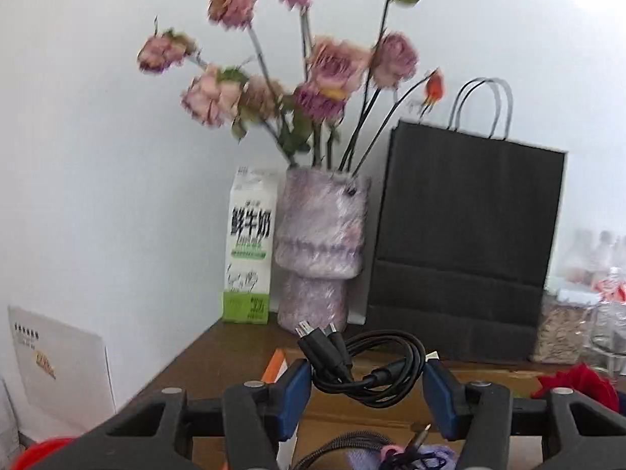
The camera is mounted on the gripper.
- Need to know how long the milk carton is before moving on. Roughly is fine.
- ~23 centimetres.
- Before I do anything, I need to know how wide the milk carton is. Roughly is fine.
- ~7 centimetres.
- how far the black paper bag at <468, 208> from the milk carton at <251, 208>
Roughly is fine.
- ~31 centimetres.
